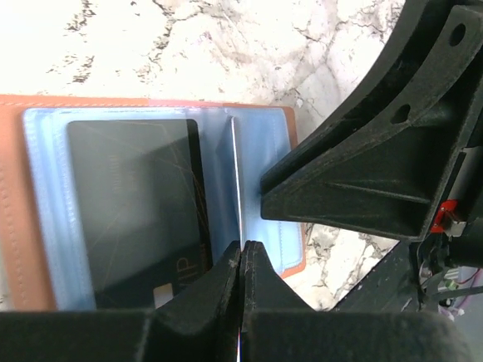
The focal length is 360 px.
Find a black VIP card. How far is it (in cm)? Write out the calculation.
Location: (137, 163)
Edge pixels: (80, 217), (204, 204)
Span in pixels = √((204 - 80)² + (217 - 204)²) = 125 px
True span ≈ 5.5 cm
Distance = focal length · true span / span in pixels = 360 · 5.5 / 125 = 15.8 cm
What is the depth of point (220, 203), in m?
0.177
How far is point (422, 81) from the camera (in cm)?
13.9
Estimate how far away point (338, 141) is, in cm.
18.2
